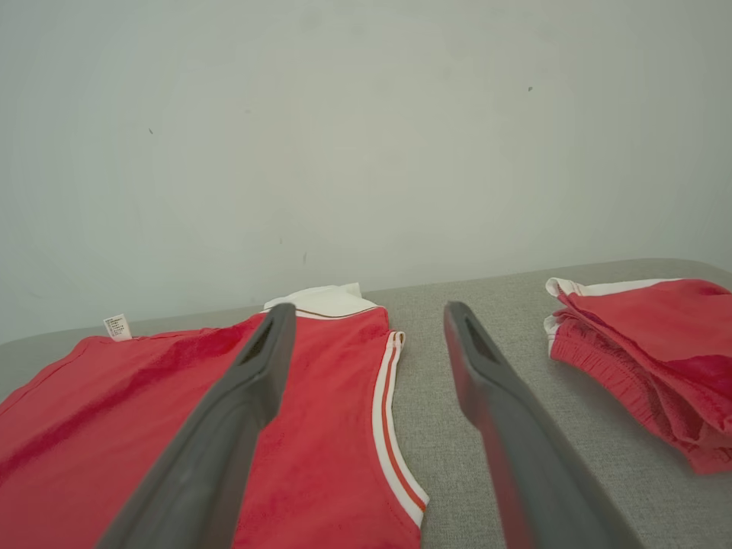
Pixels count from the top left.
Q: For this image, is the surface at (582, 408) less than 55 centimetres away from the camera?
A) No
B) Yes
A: B
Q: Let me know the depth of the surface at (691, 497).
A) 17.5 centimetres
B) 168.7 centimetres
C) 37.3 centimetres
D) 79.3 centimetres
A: A
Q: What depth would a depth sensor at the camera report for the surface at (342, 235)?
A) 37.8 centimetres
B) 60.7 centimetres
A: B
